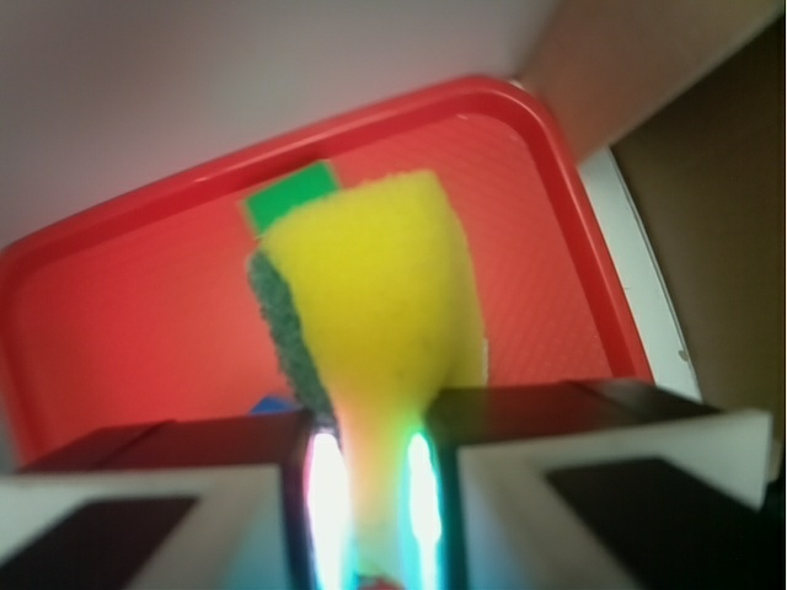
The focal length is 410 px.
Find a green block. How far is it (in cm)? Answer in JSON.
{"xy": [312, 183], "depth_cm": 24.4}
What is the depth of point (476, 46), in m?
0.22
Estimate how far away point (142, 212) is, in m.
0.24
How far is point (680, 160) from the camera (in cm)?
21.9
